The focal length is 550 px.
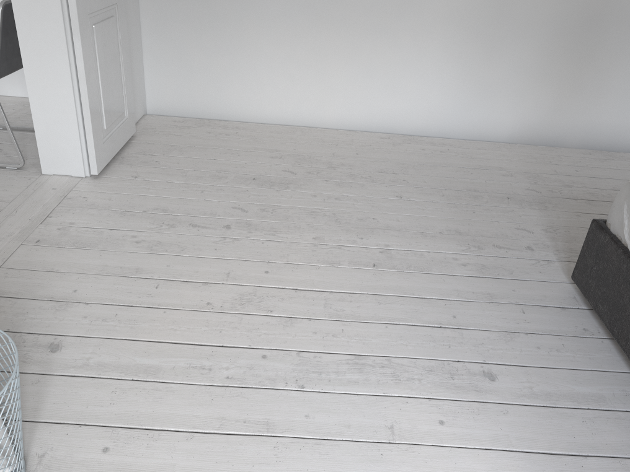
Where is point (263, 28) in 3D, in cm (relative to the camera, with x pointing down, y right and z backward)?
(-133, -33, -351)

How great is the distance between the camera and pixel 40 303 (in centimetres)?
191

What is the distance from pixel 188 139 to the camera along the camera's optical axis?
3383 millimetres

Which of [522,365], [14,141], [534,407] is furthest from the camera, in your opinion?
[14,141]

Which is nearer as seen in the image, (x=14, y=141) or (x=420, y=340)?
(x=420, y=340)

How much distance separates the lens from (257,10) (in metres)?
3.46

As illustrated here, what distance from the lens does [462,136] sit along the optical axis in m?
3.86

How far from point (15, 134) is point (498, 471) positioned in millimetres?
3107

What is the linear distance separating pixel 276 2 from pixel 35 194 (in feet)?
6.10

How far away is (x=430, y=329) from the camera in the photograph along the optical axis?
1957 millimetres

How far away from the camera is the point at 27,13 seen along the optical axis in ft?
7.92

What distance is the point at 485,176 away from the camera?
3.25m

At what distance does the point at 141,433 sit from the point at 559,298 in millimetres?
1626

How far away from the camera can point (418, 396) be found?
167 centimetres

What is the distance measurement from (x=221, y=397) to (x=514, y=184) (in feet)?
7.41

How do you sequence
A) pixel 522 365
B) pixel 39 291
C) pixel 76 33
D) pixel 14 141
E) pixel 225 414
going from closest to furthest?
pixel 225 414 < pixel 522 365 < pixel 39 291 < pixel 76 33 < pixel 14 141

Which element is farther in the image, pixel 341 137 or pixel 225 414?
pixel 341 137

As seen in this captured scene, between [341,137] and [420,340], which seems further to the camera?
[341,137]

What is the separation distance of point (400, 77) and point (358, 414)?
2.64 metres

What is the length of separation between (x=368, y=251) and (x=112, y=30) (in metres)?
1.76

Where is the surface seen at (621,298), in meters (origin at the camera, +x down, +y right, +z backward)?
(0.22, 1.06, -1.90)

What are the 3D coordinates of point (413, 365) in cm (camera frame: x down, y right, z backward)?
(42, 32, -178)

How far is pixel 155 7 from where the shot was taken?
11.3ft
